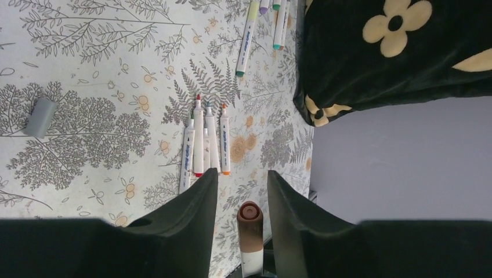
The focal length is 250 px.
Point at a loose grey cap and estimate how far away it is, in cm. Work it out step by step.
Pixel: (39, 116)
Edges: (32, 136), (49, 100)
Apparent size = sqrt((49 - 32)**2 + (136 - 100)**2) = 40 px
Physical size ~ 3.0 cm
Distance = focal length * physical size / apparent size = 250 * 3.0 / 40 = 18.8 cm
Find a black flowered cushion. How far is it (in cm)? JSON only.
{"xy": [383, 52], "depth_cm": 46.1}
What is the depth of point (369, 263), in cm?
3.4
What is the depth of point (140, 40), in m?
0.255
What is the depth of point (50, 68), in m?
0.196
